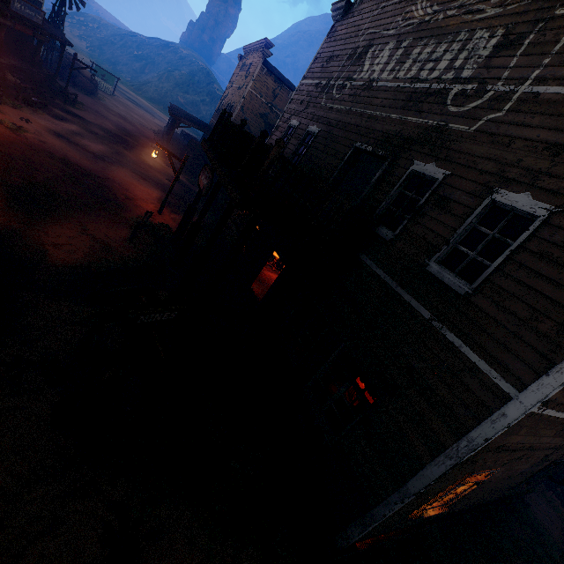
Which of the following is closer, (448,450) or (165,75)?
(448,450)

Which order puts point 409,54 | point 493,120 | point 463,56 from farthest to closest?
point 409,54, point 463,56, point 493,120

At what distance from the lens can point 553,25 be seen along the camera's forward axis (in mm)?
4914

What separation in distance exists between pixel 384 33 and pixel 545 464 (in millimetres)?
13828

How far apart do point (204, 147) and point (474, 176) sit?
24.2ft

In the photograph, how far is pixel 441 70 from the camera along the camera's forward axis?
6637 millimetres

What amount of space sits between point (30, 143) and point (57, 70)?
16.0m

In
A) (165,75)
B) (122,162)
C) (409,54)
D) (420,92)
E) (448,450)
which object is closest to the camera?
(448,450)

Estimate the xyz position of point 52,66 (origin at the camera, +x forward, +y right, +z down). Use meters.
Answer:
(26.97, -21.95, -20.61)

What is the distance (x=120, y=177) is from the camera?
15.9 m

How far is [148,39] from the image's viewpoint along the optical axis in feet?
249

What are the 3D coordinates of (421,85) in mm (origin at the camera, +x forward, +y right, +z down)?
(6934, 3434, -4843)

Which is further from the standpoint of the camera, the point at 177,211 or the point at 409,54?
the point at 177,211

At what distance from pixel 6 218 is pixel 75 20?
95.9 m

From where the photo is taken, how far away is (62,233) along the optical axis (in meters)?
9.18

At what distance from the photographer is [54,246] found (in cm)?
846

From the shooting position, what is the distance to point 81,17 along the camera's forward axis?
70.6 meters

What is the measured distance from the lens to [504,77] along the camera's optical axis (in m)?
5.32

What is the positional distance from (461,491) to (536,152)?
6686 millimetres

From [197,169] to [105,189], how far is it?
14.6m

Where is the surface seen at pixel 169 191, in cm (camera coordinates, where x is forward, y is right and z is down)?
(1439, -573, -461)

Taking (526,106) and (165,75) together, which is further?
(165,75)

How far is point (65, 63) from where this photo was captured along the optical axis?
93.2 feet
